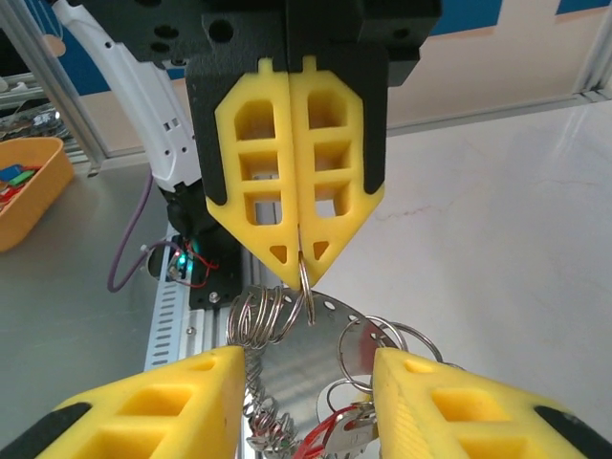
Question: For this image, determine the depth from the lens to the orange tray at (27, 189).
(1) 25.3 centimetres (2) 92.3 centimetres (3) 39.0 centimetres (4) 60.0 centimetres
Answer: (4) 60.0 centimetres

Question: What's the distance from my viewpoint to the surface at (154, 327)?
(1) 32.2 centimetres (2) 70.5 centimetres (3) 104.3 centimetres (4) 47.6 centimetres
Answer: (4) 47.6 centimetres

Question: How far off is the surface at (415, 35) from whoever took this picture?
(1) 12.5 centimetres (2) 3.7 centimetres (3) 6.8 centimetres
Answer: (1) 12.5 centimetres

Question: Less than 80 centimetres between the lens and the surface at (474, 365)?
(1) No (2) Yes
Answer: (2) Yes

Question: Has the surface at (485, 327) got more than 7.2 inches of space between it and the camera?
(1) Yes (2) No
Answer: (1) Yes

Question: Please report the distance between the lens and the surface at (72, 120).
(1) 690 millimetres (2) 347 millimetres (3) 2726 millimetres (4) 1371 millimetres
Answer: (1) 690 millimetres

